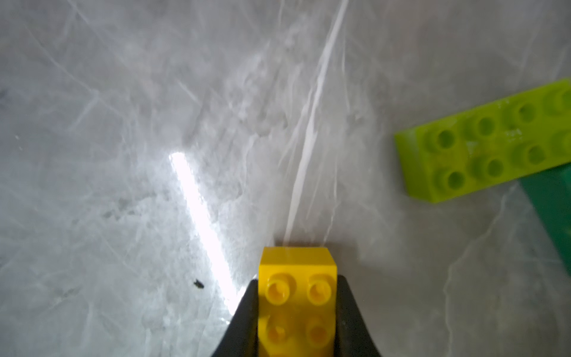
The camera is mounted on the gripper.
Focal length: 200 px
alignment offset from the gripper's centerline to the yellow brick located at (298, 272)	Right 5 millimetres, then up 21 millimetres.
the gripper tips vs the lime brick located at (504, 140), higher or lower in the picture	Lower.
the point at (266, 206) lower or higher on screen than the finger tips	Higher.
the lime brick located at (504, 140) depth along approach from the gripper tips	20 millimetres.
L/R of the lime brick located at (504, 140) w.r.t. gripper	Right.
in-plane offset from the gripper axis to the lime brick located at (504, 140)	Right 92 millimetres, then up 63 millimetres.
